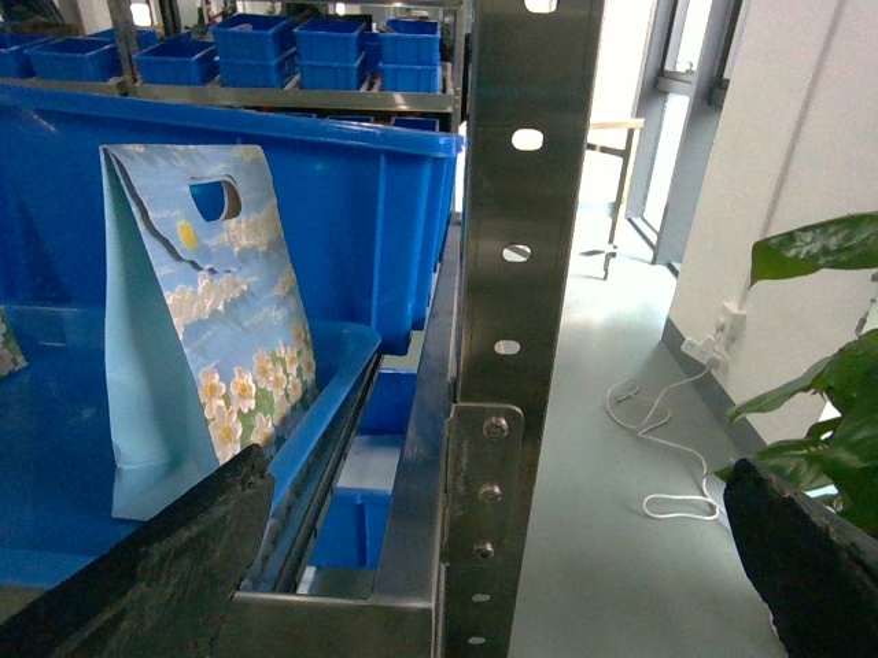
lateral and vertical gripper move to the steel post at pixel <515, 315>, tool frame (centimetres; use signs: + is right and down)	[2.0, 5.1]
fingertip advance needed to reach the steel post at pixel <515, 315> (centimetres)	15.7
